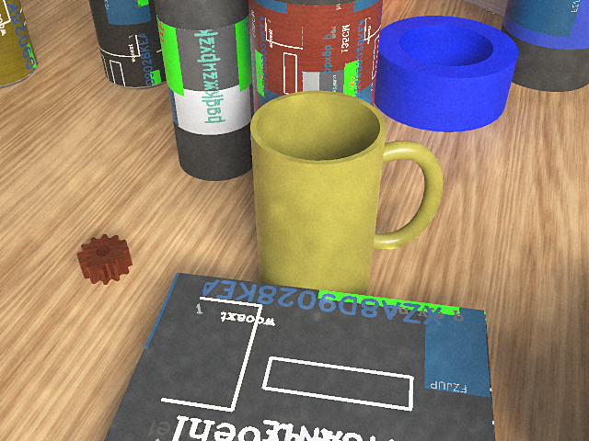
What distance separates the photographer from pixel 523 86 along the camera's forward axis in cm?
55.6

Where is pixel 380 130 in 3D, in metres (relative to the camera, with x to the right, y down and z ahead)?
(0.042, -0.044, 0.305)

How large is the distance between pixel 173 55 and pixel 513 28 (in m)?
0.308

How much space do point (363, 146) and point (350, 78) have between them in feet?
0.139

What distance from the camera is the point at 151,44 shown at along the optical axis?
528mm

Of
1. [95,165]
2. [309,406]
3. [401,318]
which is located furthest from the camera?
[95,165]

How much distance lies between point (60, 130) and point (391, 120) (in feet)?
0.884

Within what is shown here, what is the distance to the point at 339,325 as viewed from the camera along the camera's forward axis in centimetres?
31.8

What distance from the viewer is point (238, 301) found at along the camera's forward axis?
331mm

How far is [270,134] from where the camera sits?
0.334 meters

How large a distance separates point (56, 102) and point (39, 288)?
8.79 inches

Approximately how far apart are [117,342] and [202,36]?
0.188 m

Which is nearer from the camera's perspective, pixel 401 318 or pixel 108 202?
pixel 401 318

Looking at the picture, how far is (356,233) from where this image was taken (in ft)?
1.054

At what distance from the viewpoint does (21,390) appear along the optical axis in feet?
1.055

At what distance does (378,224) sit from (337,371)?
143 millimetres

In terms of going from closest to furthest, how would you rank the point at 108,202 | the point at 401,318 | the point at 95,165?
the point at 401,318 → the point at 108,202 → the point at 95,165

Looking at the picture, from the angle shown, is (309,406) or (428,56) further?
(428,56)

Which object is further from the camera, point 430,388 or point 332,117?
point 332,117

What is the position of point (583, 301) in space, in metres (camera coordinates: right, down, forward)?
(0.169, 0.048, 0.366)

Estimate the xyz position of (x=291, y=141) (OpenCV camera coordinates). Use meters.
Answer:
(-0.002, -0.044, 0.349)

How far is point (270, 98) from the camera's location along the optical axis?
0.366 metres

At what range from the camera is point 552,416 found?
0.309 m
